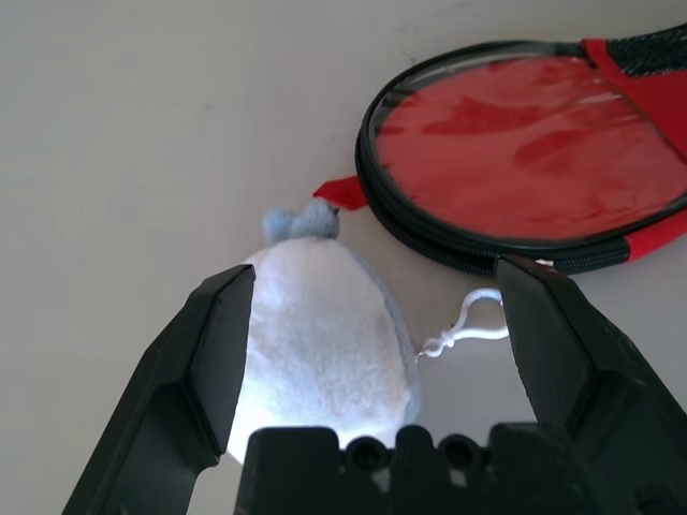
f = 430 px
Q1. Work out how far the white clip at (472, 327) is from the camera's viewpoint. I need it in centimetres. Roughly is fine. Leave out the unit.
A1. 20

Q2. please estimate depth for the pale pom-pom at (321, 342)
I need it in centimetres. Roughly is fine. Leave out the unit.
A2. 13

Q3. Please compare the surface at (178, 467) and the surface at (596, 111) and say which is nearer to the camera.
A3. surface at (178, 467)

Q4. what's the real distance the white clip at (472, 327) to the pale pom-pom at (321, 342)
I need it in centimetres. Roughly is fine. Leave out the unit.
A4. 9

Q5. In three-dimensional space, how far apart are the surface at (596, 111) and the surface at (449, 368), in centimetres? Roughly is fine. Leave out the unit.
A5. 19

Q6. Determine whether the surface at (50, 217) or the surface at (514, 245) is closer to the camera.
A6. surface at (514, 245)

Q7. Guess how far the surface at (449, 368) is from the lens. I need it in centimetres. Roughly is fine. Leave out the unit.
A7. 19

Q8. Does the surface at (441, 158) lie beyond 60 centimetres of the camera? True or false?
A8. False.

